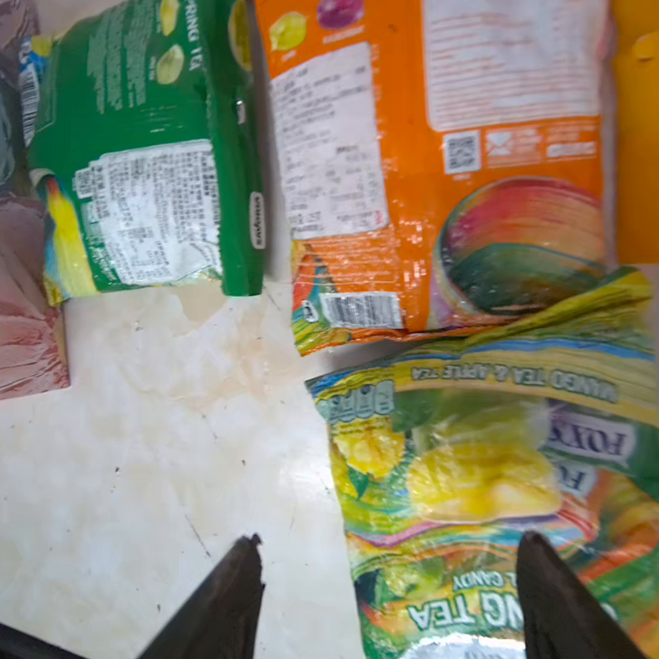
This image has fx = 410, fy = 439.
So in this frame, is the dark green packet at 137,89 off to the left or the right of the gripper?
Left
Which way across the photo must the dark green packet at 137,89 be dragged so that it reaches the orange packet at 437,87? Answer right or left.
Right
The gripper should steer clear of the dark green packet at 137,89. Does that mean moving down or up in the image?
Down
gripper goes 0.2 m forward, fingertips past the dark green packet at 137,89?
Yes
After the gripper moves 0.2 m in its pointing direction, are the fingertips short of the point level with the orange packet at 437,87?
No
